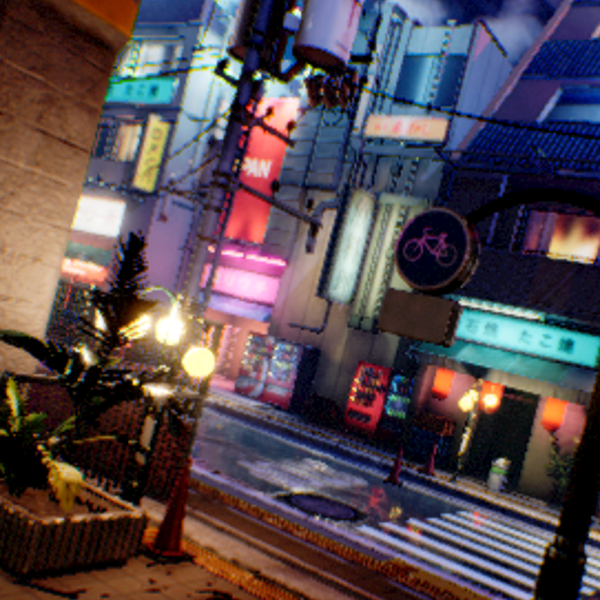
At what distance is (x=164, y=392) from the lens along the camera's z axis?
5646mm

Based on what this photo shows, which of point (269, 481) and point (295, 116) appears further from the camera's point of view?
point (295, 116)

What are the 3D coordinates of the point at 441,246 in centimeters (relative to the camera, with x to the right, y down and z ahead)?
(93, -33, 454)

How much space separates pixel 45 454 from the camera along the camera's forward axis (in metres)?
5.45

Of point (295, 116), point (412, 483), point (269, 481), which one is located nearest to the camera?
point (269, 481)

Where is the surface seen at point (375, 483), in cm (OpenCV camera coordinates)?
(159, 379, 1415)

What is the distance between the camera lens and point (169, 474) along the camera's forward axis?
7973mm

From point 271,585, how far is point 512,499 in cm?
1041

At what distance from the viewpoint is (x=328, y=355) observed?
72.3 ft

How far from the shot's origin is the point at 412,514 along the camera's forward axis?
39.5ft

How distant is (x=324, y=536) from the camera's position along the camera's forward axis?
858cm

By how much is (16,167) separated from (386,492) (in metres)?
9.26

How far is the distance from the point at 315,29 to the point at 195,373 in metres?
5.49

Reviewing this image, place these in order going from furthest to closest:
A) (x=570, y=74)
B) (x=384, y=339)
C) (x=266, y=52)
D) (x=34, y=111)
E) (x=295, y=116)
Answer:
(x=295, y=116)
(x=384, y=339)
(x=570, y=74)
(x=266, y=52)
(x=34, y=111)

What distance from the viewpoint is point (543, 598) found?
366 cm

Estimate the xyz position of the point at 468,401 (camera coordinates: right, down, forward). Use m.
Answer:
(3.70, 2.24, 14.92)

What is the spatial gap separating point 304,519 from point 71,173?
16.7 ft

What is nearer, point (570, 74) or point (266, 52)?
point (266, 52)

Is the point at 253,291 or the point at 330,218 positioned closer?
the point at 330,218

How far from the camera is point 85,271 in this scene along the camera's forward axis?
27.5 metres

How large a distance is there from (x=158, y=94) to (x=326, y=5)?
57.6 feet

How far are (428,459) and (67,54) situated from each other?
37.8 feet

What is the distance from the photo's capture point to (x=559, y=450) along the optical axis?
1604cm
